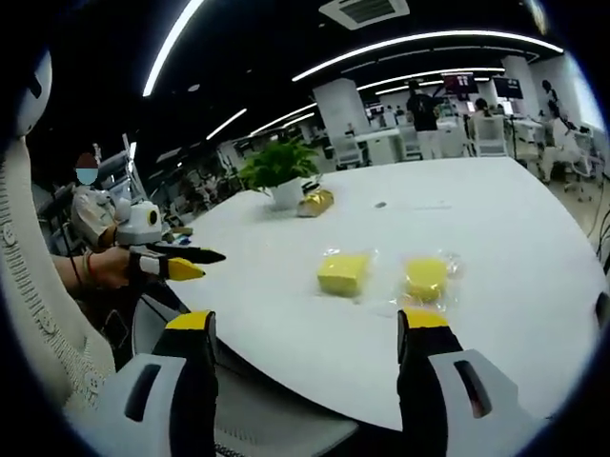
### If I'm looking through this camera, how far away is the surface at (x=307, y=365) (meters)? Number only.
0.26

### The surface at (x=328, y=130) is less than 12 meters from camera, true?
yes

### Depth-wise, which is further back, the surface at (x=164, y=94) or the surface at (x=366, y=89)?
surface at (x=366, y=89)

